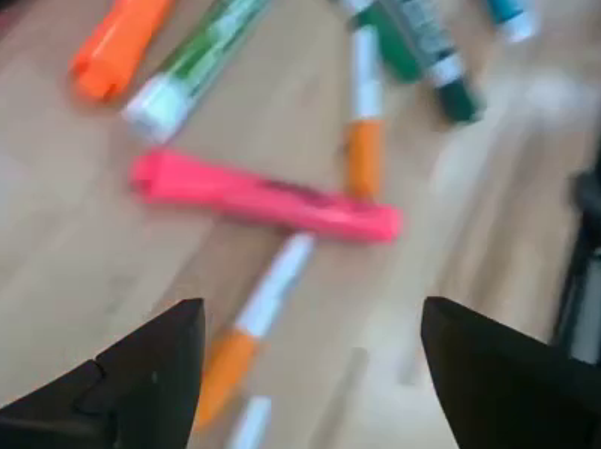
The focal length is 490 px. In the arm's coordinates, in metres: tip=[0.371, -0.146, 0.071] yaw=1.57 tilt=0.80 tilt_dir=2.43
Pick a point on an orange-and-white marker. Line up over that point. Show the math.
Orange-and-white marker: pixel (248, 325)
Going straight down, the gripper lands at: (179, 333)
Offset right in the picture ≈ 0.024 m
Offset up in the picture ≈ 0.003 m
Picture right, in the arm's axes = (cos(yaw), sin(yaw)) = (cos(1.57), sin(1.57)) = (0.001, 1.000)
Picture up, in the arm's axes = (-sin(yaw), cos(yaw)) = (-1.000, 0.001)
Move = offset right · picture right + offset up · picture up = 0.024 · (0.001, 1.000) + 0.003 · (-1.000, 0.001) = (-0.003, 0.024) m
New position = tip + move = (0.371, -0.146) + (-0.003, 0.024) = (0.368, -0.122) m
Distance to move = √((-0.003)² + 0.024²) = 0.024 m
Already lined up (within 0.02 m)? 0.024 ≥ 0.02, so no
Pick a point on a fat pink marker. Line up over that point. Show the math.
Fat pink marker: pixel (266, 201)
Going straight down, the gripper lands at: (179, 333)
Offset right in the picture ≈ 0.026 m
Offset up in the picture ≈ 0.050 m
Picture right, in the arm's axes = (cos(yaw), sin(yaw)) = (cos(1.57), sin(1.57)) = (0.001, 1.000)
Picture up, in the arm's axes = (-sin(yaw), cos(yaw)) = (-1.000, 0.001)
Move = offset right · picture right + offset up · picture up = 0.026 · (0.001, 1.000) + 0.050 · (-1.000, 0.001) = (-0.050, 0.026) m
New position = tip + move = (0.371, -0.146) + (-0.050, 0.026) = (0.321, -0.120) m
Distance to move = √((-0.050)² + 0.026²) = 0.056 m
Already lined up (within 0.02 m)? 0.056 ≥ 0.02, so no
